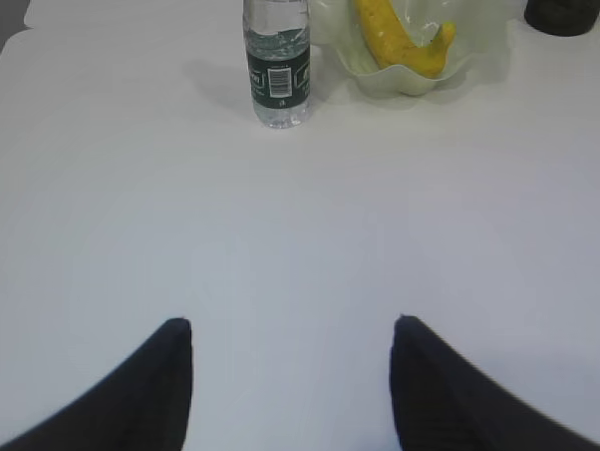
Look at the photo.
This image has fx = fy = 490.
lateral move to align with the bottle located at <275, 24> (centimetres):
1.0 to the left
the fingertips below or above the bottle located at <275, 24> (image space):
below
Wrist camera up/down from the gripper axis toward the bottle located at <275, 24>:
up
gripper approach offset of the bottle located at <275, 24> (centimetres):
33.8
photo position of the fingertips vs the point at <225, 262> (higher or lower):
lower
